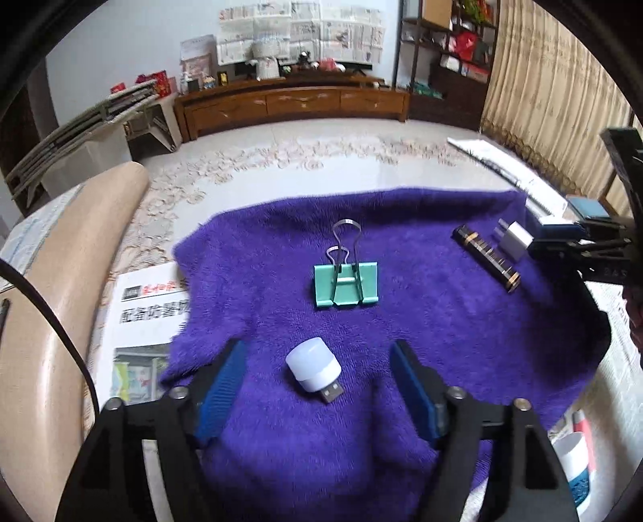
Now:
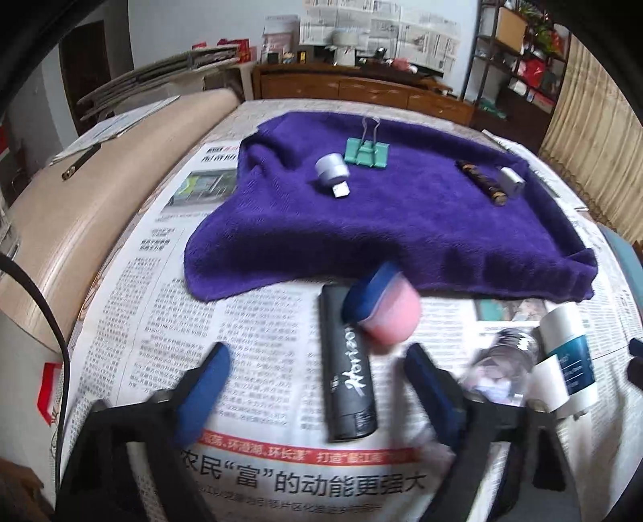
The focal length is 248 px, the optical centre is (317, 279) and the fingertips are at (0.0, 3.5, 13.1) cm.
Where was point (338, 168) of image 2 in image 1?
[326, 373]
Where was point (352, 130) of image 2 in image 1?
[309, 227]
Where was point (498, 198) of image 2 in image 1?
[514, 284]
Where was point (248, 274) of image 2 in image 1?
out of view
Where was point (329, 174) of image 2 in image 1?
[314, 383]
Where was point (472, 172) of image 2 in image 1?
[477, 247]
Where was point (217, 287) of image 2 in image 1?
out of view
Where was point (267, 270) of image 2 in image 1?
out of view
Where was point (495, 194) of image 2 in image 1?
[510, 280]
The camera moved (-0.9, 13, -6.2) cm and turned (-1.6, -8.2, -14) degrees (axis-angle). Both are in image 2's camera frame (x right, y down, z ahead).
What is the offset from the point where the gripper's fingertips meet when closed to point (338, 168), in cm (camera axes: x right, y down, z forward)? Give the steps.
Same point in image 1: (326, 373)
Lens distortion: small
Without the rotation = (326, 373) rotated by (1.6, 8.2, 14) degrees = (339, 370)
Parallax in y = 370 - 168 = 202 px
Pixels from centre = 370 - 279 = 91 px
Depth = (focal length * move down - pixels from centre * move ahead) / parallax = (248 * 13 - 91 * (-6.2)) / 202 = (3224 - (-564.2)) / 202 = 3788.2 / 202 = 18.8 cm
Right of the camera ~ 1.7 cm
Down from the camera ~ -9.1 cm
Offset = (right, down, depth) - fingertips = (1.7, -9.1, 18.8) - (0.0, 3.5, 13.1) = (1.7, -12.6, 5.7) cm
If I closed now, would that point be between the fingertips? no
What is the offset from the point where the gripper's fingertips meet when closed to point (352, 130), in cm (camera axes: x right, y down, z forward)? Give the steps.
Same point in image 1: (309, 227)
Lens distortion: too large to triangulate
Estimated depth ~ 24.9 cm
Right of the camera ~ 4.0 cm
Down from the camera ~ -17.4 cm
Offset = (right, down, depth) - fingertips = (4.0, -17.4, 24.9) - (0.0, 3.5, 13.1) = (4.0, -20.9, 11.8) cm
If I closed now, would that point be between the fingertips? no
